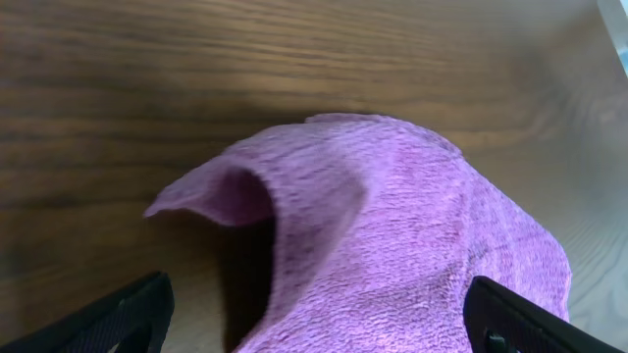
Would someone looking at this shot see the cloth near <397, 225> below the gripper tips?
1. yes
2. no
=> 2
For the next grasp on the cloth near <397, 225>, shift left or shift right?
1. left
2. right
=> 2
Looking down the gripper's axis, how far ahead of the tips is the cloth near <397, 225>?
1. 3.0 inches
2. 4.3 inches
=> 1
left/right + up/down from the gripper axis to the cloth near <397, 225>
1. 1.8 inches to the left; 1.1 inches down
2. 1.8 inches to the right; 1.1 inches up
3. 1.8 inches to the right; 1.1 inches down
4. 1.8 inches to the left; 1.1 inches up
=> 3
